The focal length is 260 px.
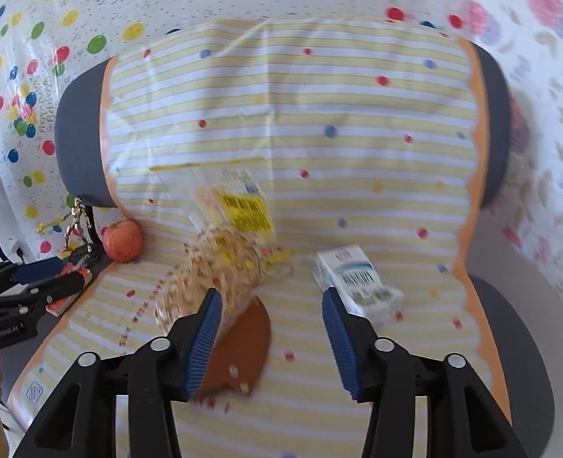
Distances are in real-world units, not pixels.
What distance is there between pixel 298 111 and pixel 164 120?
0.576 ft

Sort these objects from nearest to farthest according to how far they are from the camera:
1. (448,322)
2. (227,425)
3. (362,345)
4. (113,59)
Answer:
(362,345), (227,425), (448,322), (113,59)

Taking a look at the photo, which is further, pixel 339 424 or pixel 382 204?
pixel 382 204

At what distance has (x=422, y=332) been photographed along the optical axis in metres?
0.249

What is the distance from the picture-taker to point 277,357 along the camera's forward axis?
0.235 meters

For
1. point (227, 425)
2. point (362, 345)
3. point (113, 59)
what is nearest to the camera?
point (362, 345)

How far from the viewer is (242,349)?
0.226m

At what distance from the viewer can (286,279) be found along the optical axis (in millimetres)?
336

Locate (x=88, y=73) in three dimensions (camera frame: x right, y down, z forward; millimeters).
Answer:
(-354, -292, 308)

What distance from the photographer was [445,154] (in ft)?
0.903

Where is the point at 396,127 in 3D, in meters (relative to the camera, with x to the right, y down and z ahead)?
(0.143, -0.124, 0.276)

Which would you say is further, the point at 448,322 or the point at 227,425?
the point at 448,322

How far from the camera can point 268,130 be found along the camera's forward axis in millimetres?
286

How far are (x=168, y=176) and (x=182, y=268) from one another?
0.138 metres

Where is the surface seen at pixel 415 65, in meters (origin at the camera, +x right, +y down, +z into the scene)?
(0.174, -0.207, 0.245)

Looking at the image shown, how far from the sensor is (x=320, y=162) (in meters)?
0.301

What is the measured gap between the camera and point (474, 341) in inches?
8.57

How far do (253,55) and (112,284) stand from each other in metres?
0.385

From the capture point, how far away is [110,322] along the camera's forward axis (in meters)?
0.268

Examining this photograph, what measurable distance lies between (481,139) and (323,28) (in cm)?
25.4

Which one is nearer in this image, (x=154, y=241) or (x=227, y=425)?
(x=227, y=425)

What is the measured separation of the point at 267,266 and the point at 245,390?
175 mm

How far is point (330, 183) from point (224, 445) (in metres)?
0.304
